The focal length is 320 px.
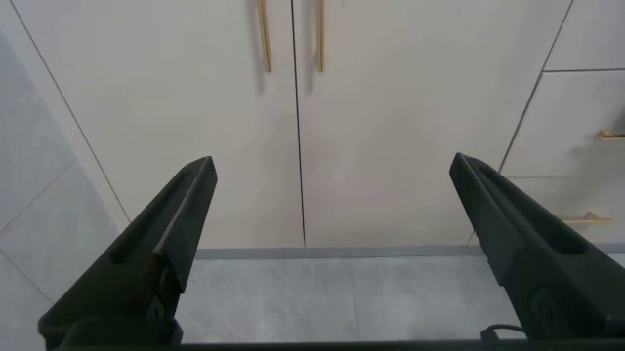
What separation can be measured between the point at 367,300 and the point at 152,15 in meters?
0.741

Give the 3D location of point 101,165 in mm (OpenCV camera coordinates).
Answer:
(-415, -31, 636)

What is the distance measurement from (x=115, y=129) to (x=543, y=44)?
2.408 feet

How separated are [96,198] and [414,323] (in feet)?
2.515

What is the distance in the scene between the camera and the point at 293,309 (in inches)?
30.95

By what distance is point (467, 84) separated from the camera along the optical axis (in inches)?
20.65

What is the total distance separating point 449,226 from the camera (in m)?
0.743

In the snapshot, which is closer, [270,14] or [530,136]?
[270,14]

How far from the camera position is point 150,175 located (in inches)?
25.57

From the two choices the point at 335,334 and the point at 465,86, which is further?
the point at 335,334

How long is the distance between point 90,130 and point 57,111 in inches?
2.30

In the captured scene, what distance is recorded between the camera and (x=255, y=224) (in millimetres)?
741

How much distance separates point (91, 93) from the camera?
0.541m

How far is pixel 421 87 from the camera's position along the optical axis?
52.9cm

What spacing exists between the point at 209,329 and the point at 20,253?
40.4cm

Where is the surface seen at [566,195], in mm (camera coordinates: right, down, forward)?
(563, 32, 681)

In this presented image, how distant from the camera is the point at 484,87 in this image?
1.728 feet

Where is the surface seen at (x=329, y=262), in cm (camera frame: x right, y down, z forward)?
(5.9, 22.9, 88.9)

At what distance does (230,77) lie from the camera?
0.522 meters

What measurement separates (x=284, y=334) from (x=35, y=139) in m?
0.624

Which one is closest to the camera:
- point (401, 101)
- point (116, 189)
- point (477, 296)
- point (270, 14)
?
point (270, 14)

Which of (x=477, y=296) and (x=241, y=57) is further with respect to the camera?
(x=477, y=296)

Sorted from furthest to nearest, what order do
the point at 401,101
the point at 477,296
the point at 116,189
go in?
the point at 477,296, the point at 116,189, the point at 401,101
